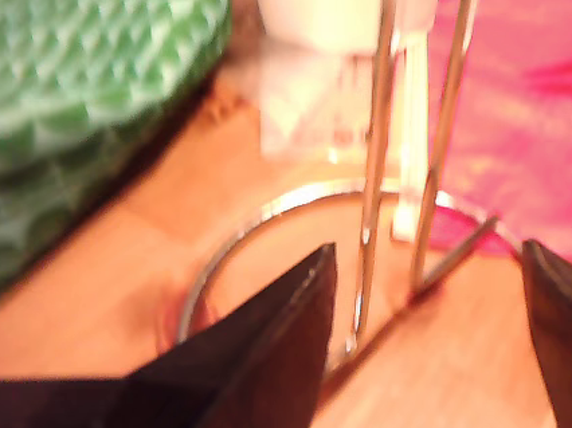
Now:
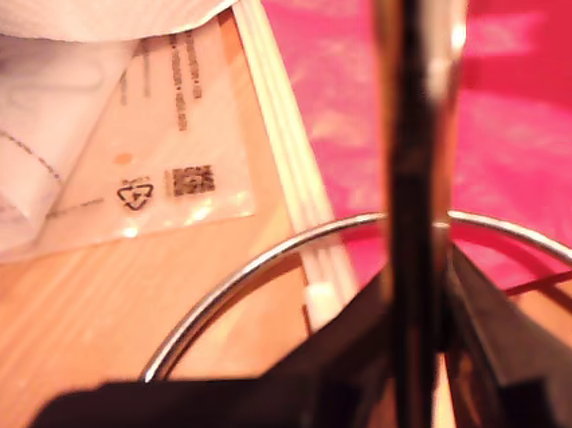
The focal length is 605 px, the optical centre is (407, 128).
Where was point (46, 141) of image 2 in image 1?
[295, 101]
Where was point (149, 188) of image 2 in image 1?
[350, 139]
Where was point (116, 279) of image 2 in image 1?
[326, 181]
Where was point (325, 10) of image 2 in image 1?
[476, 58]
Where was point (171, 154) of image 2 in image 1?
[364, 124]
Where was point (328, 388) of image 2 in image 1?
on the gripper
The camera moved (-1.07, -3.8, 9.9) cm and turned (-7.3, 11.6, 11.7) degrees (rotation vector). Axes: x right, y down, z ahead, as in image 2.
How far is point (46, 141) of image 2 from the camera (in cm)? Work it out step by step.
Same point in image 1: (295, 101)
Lens distortion: small
Without the rotation = (295, 101) rotated by (7.3, -11.6, -11.7) degrees = (148, 57)
Disparity in x = 148 - 46 = 102 px
Pixels from centre = 148 - 407 = -259 px
Depth = (focal length * move right - pixels from centre * move ahead) / disparity = (605 * (-1.07) - (-259) * 9.9) / 102 = (-647.35 - (-2564.1)) / 102 = 1916.75 / 102 = 18.8 cm
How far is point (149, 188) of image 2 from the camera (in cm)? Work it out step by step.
Same point in image 1: (350, 139)
Lens distortion: small
Without the rotation = (350, 139) rotated by (7.3, -11.6, -11.7) degrees = (218, 86)
Disparity in y = 86 - 188 = -102 px
Pixels from centre = 86 - 128 = -42 px
Depth = (focal length * move down - pixels from centre * move ahead) / disparity = (605 * (-3.8) - (-42) * 9.9) / (-102) = (-2299 - (-415.8)) / (-102) = -1883.2 / (-102) = 18.5 cm
